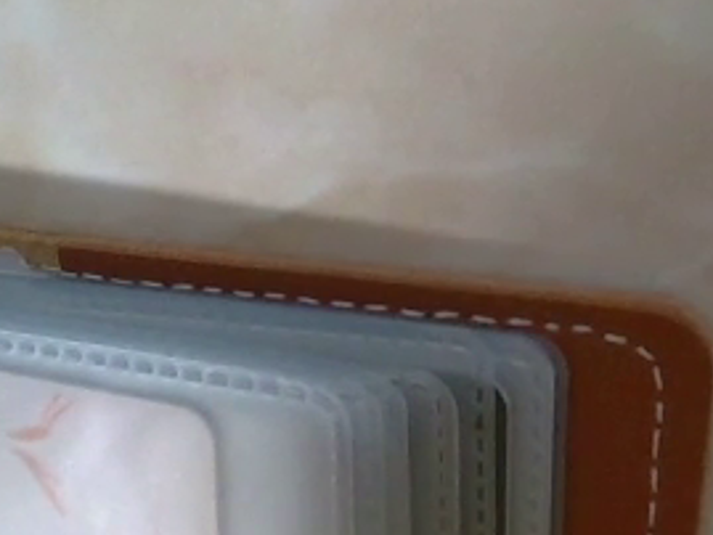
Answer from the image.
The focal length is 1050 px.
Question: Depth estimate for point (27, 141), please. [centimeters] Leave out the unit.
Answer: 9.8

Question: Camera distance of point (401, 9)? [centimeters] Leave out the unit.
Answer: 8.1

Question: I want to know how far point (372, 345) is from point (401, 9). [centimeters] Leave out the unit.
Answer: 2.5

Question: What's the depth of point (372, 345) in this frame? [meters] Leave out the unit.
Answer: 0.080

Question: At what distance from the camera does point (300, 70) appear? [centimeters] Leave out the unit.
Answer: 8.6

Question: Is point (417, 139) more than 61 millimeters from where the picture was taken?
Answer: Yes.

